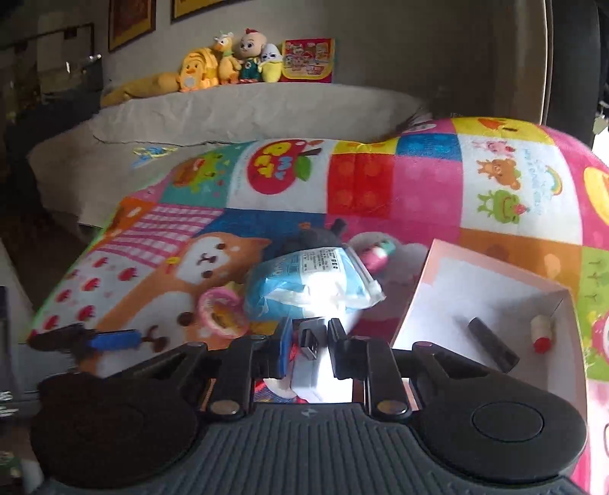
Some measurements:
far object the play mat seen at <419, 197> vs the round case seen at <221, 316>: the play mat
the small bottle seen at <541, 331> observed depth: 24 centimeters
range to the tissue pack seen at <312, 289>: 24 centimeters
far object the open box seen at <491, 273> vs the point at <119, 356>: the open box seen at <491, 273>
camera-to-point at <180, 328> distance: 28 centimeters
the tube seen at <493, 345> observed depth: 24 centimeters
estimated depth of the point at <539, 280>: 25 centimeters
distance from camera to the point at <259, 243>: 42 centimeters
